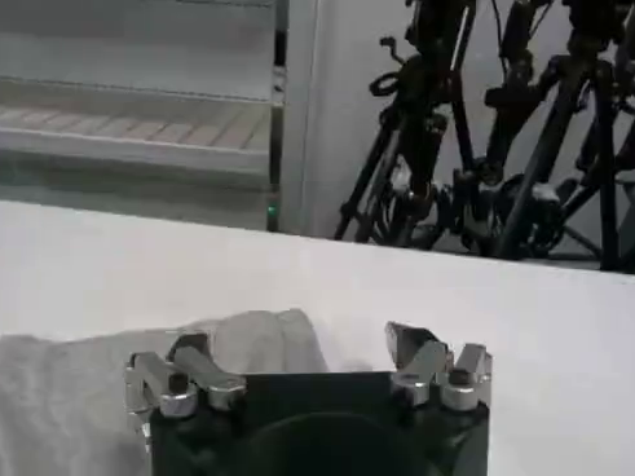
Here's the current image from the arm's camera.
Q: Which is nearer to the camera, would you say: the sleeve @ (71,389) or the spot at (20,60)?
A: Should be the sleeve @ (71,389).
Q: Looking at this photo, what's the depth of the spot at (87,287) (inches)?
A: 10.9 in, roughly.
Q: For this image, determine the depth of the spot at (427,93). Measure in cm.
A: The depth is 69.7 cm.
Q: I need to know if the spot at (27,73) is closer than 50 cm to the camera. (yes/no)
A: No.
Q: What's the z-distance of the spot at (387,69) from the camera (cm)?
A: 106.5 cm.
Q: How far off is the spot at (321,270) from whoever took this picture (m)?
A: Maybe 0.320 m.
